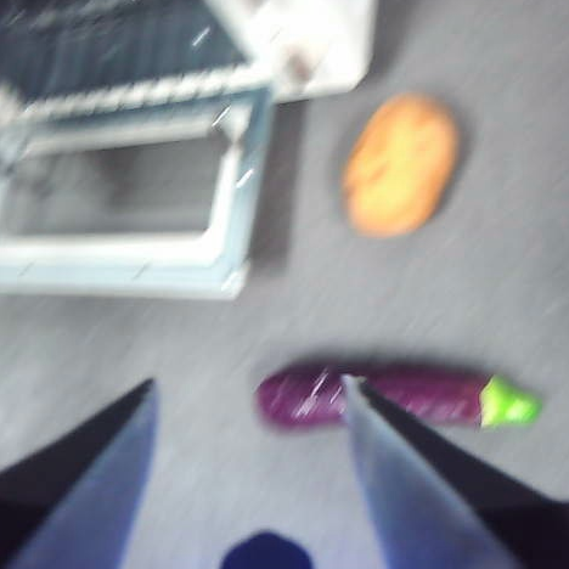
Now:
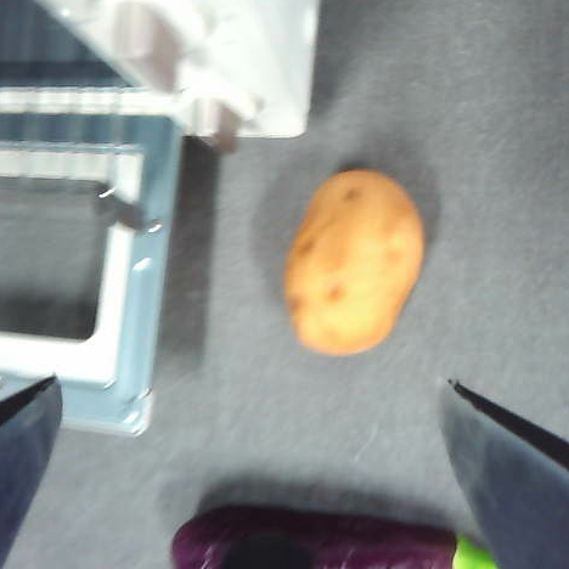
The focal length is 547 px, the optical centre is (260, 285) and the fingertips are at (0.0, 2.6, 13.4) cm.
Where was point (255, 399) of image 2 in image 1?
[328, 291]
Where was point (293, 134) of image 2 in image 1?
[355, 77]
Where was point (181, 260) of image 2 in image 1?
[276, 193]
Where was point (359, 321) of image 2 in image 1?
[403, 209]
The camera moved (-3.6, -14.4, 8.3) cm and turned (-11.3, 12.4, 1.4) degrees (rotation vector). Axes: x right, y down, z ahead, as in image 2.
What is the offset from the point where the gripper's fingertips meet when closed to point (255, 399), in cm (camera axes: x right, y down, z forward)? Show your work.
Match in image 1: (328, 291)
Lens distortion: small
Without the rotation = (328, 291) rotated by (11.3, -12.4, -1.4) degrees = (208, 181)
Disparity in y = 181 − 399 = -218 px
Pixels from centre = 181 − 285 = -104 px
Depth = (focal length × move down − pixels from centre × move ahead) / disparity = (547 × (-14.4) − (-104) × 8.3) / (-218) = (-7876.8 − (-863.2)) / (-218) = -7013.6 / (-218) = 32.2 cm
Right of the camera = (x − centre x) × depth / focal length = (255 − 260) × 32.2 / 547 = -0.3 cm
Down from the camera = (y − centre y) × depth / focal length = (399 − 285) × 32.2 / 547 = 6.7 cm
From the fingertips = (right, down, depth) − fingertips = (-0.3, 6.7, 32.2) − (0.0, 2.6, 13.4) = (-0.3, 4.1, 18.8) cm
Between the fingers? no
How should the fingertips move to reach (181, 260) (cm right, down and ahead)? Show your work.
Match in image 1: (276, 193)
Lens distortion: small
Without the rotation = (276, 193) rotated by (11.3, -12.4, -1.4) degrees = (150, 75)
Disparity in y = 75 − 260 = -185 px
Pixels from centre = 75 − 285 = -210 px
Depth = (focal length × move down − pixels from centre × move ahead) / disparity = (547 × (-14.4) − (-210) × 8.3) / (-185) = (-7876.8 − (-1743)) / (-185) = -6133.8 / (-185) = 33.2 cm
Right of the camera = (x − centre x) × depth / focal length = (181 − 260) × 33.2 / 547 = -4.8 cm
Down from the camera = (y − centre y) × depth / focal length = (260 − 285) × 33.2 / 547 = -1.5 cm
From the fingertips = (right, down, depth) − fingertips = (-4.8, -1.5, 33.2) − (0.0, 2.6, 13.4) = (-4.8, -4.1, 19.8) cm
Between the fingers? no
